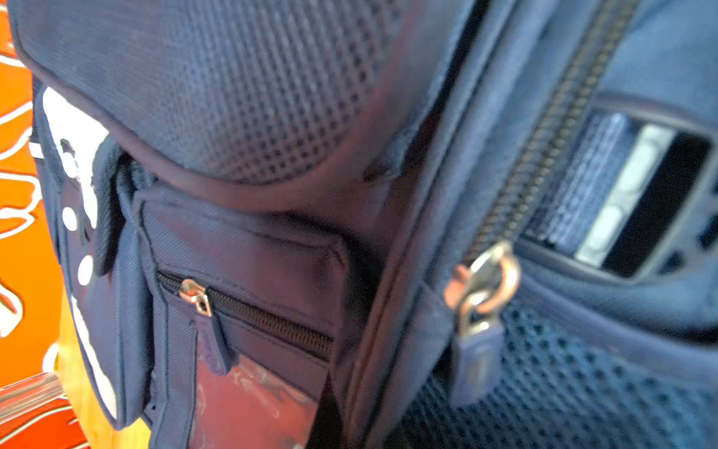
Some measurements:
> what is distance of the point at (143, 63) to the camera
I'd say 74 mm.
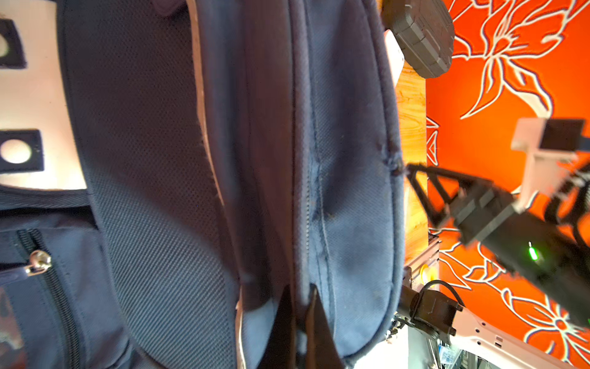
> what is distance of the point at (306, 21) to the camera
I'd say 62 mm.
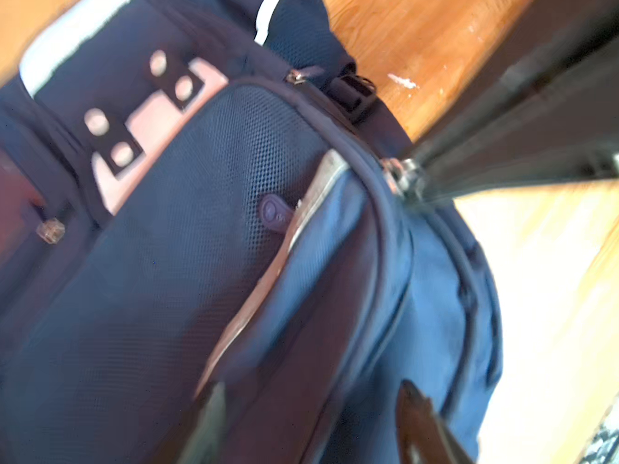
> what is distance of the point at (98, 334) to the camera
I'd say 186 mm.
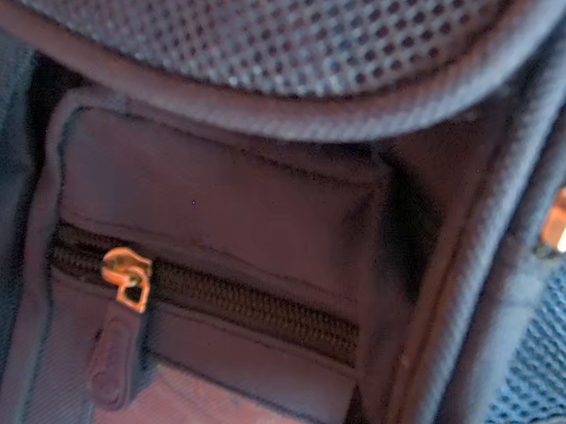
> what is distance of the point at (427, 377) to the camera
I'd say 76 mm.
